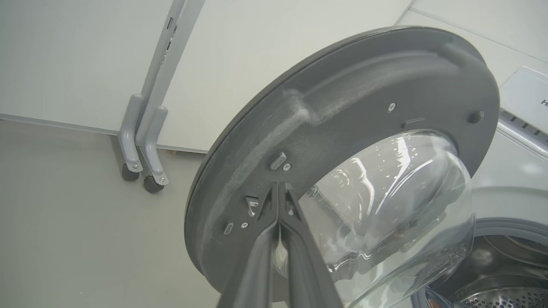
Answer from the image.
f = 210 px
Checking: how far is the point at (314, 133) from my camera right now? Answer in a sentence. In this image, the depth of the point at (314, 133) is roughly 5.3 inches.
